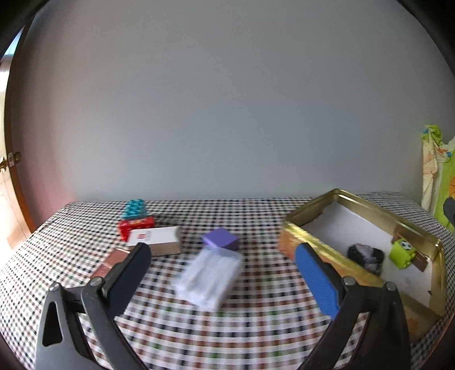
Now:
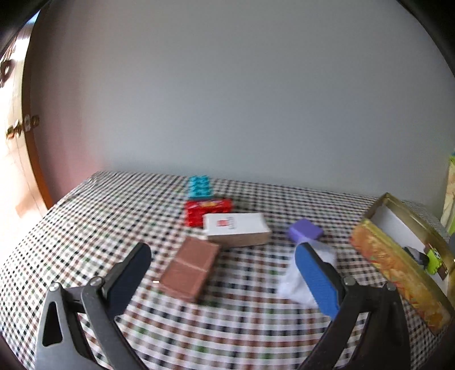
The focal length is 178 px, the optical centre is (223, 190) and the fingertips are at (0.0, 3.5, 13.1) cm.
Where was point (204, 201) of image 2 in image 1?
[133, 220]
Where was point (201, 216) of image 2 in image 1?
[128, 232]
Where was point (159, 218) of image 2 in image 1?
[106, 236]
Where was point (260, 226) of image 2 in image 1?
[172, 237]
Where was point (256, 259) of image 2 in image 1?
[167, 265]
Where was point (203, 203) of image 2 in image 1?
[132, 222]
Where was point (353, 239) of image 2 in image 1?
[280, 243]
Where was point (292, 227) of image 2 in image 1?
[205, 237]
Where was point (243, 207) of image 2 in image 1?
[172, 223]
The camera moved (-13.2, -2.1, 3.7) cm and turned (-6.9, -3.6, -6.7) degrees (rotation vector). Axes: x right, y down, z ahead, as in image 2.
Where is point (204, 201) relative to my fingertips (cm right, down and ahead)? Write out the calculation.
Same point in image 1: (133, 220)
Lens distortion: too large to triangulate
Depth by eye ~ 28.2 cm
Right of the camera ~ -3.2 cm
Down from the camera ~ 1.7 cm
Offset = (right, down, depth) - fingertips = (-3.2, 1.7, 28.2) - (0.0, 3.5, 13.1) = (-3.2, -1.8, 15.1) cm
Between the fingers? no
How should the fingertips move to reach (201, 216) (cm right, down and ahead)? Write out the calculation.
Same point in image 1: (128, 232)
Lens distortion: too large to triangulate
Depth by eye ~ 27.7 cm
Right of the camera ~ -3.6 cm
Down from the camera ~ 4.1 cm
Offset = (right, down, depth) - fingertips = (-3.6, 4.1, 27.7) - (0.0, 3.5, 13.1) = (-3.6, 0.6, 14.6) cm
Between the fingers? no
